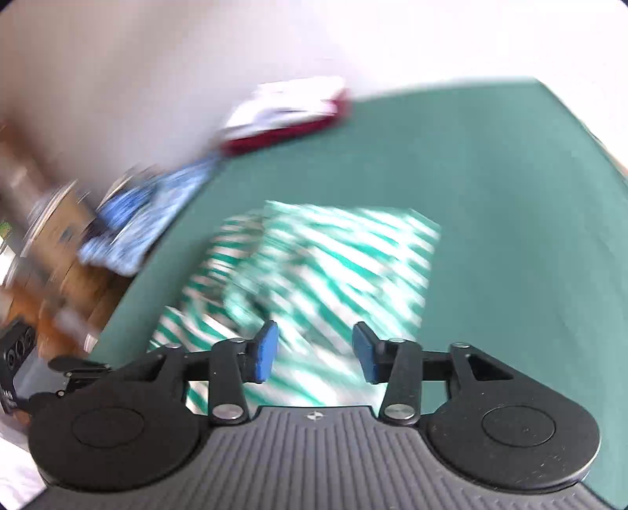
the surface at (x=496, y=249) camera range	10 inches
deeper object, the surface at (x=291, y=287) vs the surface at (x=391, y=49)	the surface at (x=391, y=49)
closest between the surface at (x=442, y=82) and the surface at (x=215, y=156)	the surface at (x=442, y=82)
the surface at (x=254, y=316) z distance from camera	10 inches
